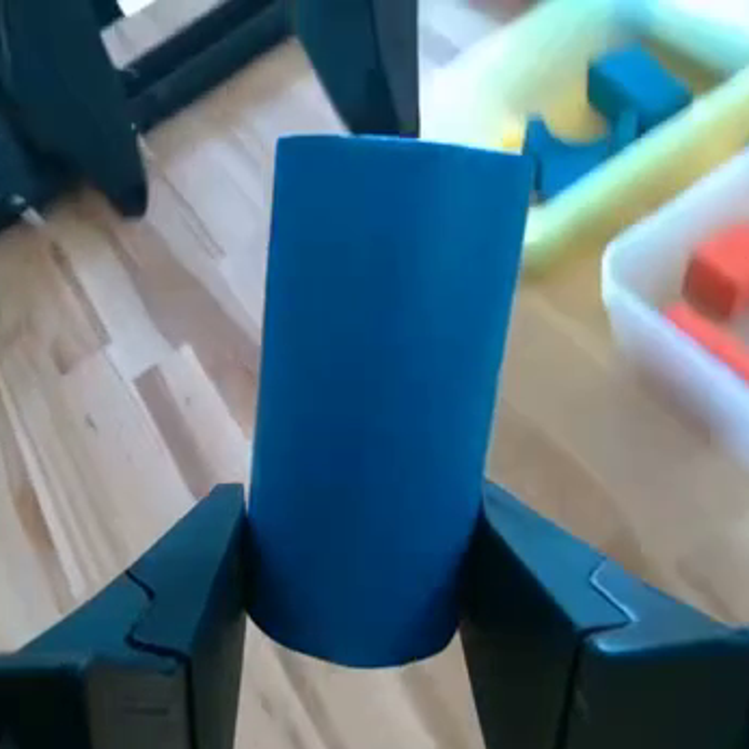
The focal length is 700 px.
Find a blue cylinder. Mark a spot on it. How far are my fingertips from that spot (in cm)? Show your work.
Where the fingertips would meet: at (340, 511), depth ≈ 10.9 cm
Blue cylinder: at (398, 212), depth ≈ 7.7 cm
Forward = object depth - fingertip depth = 7.7 - 10.9 = -3.2 cm
Right of the fingertips ≈ 0.3 cm
Down from the fingertips ≈ -3.8 cm
Straight-line distance = √(forward² + right² + down²) = √((-3.2)² + 0.3² + (-3.8)²) = 5.0 cm
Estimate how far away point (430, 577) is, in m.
0.087
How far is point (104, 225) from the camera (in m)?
0.555
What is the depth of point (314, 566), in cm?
8.7
